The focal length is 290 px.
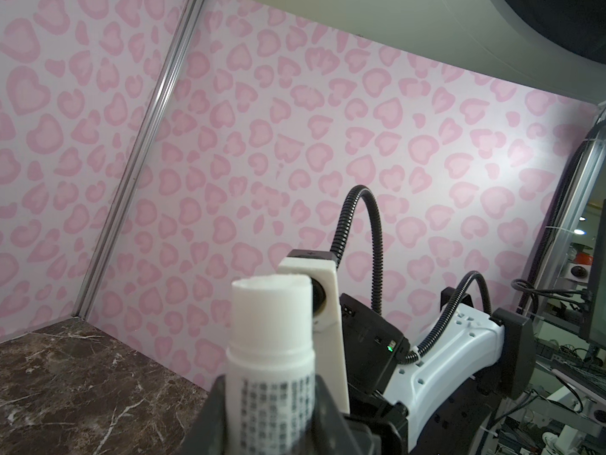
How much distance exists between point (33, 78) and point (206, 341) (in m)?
0.65

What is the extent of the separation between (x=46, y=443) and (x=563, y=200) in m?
1.08

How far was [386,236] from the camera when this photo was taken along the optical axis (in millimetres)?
760

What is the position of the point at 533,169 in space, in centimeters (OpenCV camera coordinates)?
(54.0, -12.9, 75.6)

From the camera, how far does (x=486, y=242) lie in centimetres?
75.2

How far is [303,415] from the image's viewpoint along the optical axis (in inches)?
2.91

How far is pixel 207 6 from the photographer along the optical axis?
778mm

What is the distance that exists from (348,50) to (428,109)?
0.25 metres

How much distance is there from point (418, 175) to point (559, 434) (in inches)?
43.40

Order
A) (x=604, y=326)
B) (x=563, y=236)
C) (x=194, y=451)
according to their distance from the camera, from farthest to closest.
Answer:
(x=563, y=236), (x=604, y=326), (x=194, y=451)

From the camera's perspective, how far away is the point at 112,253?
0.75m

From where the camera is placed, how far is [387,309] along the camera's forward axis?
750 millimetres

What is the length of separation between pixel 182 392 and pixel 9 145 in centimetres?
57.3

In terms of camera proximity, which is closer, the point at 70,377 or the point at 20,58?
the point at 20,58

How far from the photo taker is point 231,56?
77.5 centimetres

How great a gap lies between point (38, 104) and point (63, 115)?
0.166 feet

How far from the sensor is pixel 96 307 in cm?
74.7

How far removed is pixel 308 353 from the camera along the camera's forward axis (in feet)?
0.25

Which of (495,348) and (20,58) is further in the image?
(20,58)

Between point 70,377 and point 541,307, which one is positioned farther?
point 541,307

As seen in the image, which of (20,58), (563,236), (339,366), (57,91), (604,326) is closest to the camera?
(339,366)

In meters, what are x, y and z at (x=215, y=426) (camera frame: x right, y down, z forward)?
(-0.022, 0.045, 0.068)

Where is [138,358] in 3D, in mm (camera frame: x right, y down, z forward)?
(-406, 301, 655)
